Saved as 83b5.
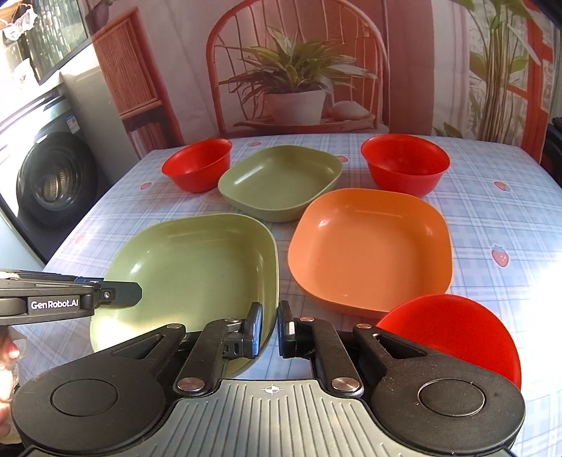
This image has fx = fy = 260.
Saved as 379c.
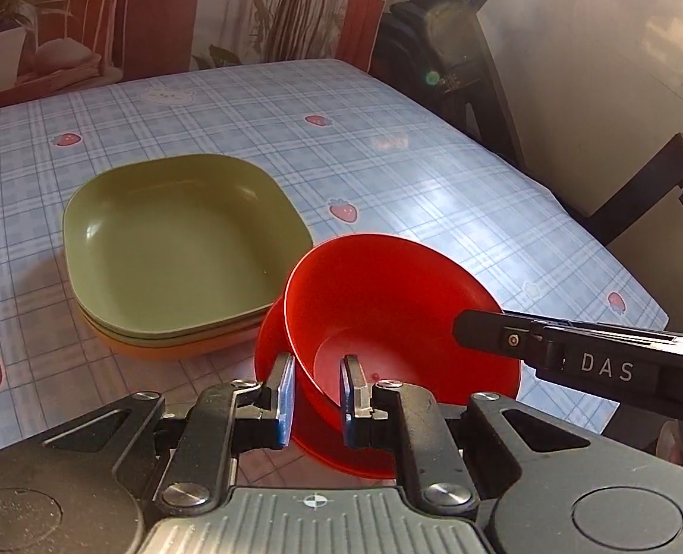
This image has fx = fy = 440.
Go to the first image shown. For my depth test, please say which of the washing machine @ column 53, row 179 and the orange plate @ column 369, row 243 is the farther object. I'd go with the washing machine.
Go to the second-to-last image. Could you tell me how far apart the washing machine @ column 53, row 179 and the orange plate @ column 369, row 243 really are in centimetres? 148.0 cm or so.
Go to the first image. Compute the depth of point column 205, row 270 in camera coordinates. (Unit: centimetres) 19.3 cm.
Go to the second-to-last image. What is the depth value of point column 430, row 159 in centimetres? 28.8 cm or so.
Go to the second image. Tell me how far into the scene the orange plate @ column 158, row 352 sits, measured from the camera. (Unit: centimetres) 21.5 cm, roughly.
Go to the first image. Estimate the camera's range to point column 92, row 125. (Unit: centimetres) 106.5 cm from the camera.
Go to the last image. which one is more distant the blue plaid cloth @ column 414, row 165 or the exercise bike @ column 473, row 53 Farther: the exercise bike
